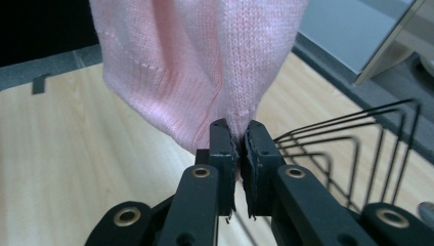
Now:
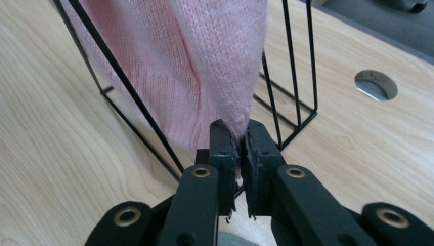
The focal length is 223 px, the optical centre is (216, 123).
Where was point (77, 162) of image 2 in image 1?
hidden
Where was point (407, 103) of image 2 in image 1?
out of view
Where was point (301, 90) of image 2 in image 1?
hidden
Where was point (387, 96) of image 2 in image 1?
out of view
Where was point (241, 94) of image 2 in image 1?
moved
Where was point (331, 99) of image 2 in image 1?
hidden
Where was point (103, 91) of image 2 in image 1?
hidden
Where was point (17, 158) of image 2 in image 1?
hidden
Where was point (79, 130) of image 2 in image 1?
hidden
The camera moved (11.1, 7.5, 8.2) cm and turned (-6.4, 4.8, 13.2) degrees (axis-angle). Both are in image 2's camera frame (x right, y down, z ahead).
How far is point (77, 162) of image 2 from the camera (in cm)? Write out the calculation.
Match in image 1: hidden, so can't triangulate
Estimated depth: about 21.5 cm
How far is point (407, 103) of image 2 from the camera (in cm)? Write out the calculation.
Match in image 1: out of view, so can't triangulate
Estimated depth: about 25.5 cm
